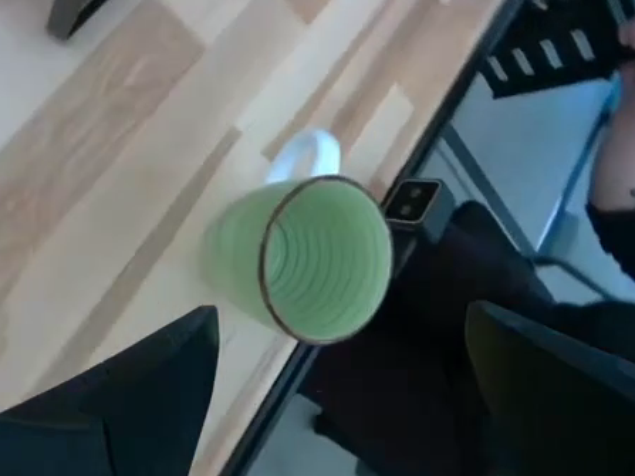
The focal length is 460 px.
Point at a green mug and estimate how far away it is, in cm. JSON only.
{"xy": [299, 239], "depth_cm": 31.3}
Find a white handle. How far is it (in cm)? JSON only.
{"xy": [314, 139], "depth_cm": 26.8}
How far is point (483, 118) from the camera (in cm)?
173.7
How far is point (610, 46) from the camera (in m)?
0.60
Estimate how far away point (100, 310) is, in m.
0.28
